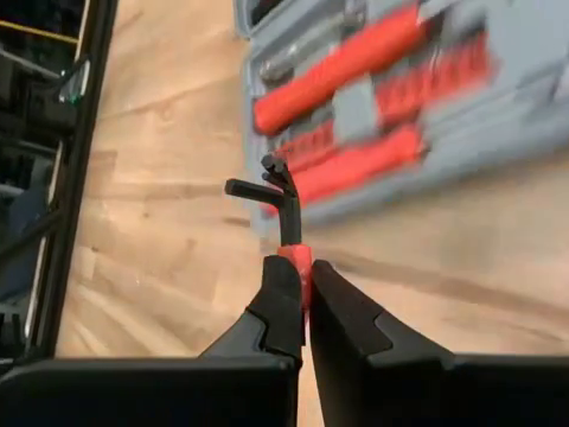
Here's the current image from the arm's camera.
The camera depth at the point at [538, 307] is 14.0cm.
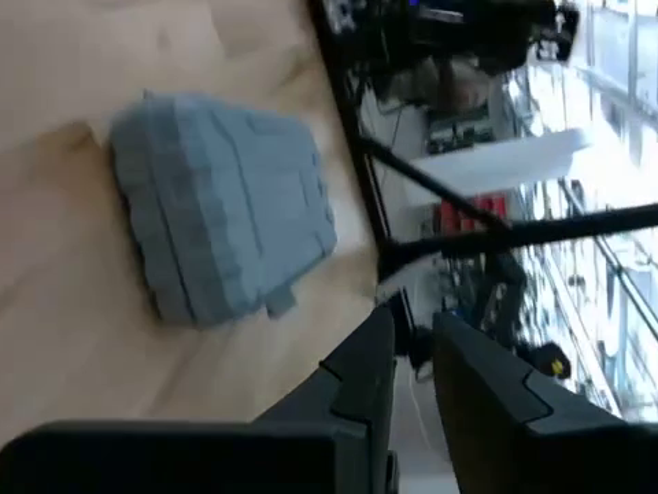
The camera depth at the point at [377, 367] is 7.4cm.
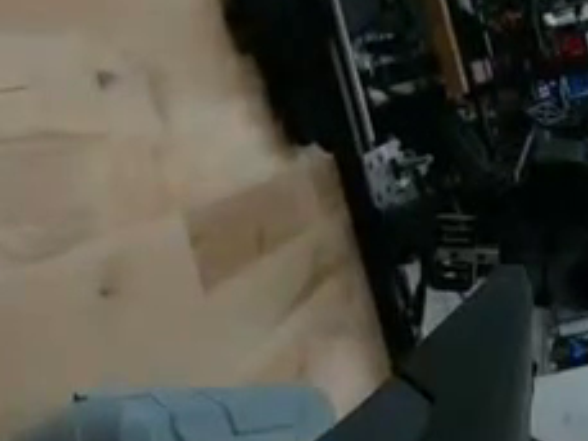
The camera depth at the point at [270, 257] is 52.7cm.
